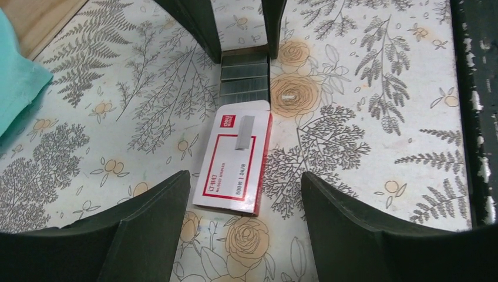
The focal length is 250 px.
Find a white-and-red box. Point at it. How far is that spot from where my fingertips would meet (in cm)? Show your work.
Where the fingertips would meet: pixel (246, 175), depth ≈ 14.9 cm
White-and-red box: pixel (229, 188), depth ≈ 15.0 cm
Forward = object depth - fingertip depth = 15.0 - 14.9 = 0.1 cm
Right of the fingertips ≈ -1.0 cm
Down from the fingertips ≈ 0.8 cm
Total distance = sqrt(forward^2 + right^2 + down^2) = sqrt(0.1^2 + (-1.0)^2 + 0.8^2) = 1.3 cm
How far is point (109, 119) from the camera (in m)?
0.210
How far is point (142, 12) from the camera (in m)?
0.270
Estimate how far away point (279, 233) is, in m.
0.146
